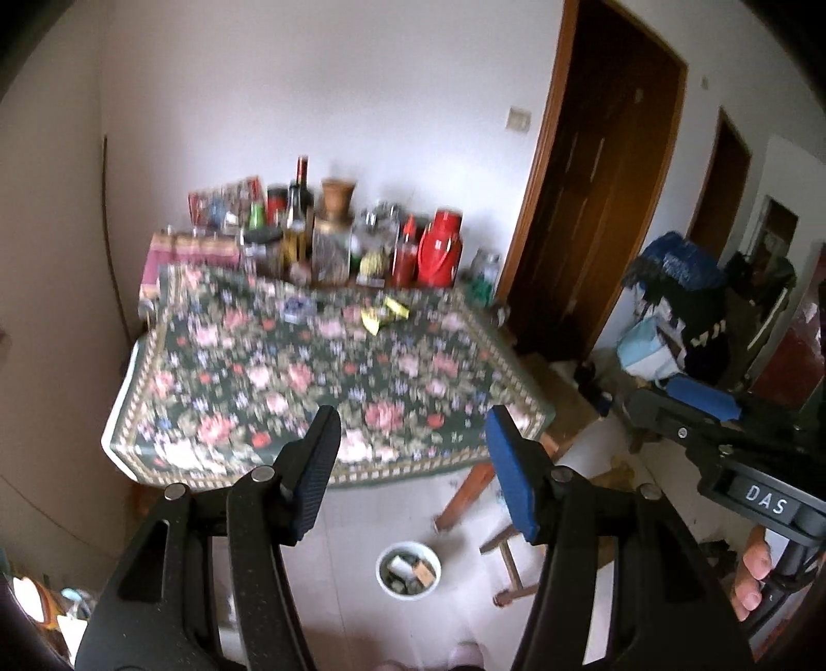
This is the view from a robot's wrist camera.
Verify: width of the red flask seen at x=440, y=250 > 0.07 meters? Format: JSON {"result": true}
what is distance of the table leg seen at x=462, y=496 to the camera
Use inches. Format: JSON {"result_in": 30.3}
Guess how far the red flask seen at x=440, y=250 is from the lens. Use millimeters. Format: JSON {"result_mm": 736}
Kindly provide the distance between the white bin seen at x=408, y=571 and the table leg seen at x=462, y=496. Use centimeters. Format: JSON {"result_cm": 30.9}
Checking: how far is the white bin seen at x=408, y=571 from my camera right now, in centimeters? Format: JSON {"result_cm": 75.3}
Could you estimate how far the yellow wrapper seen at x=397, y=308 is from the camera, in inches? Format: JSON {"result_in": 26.6}
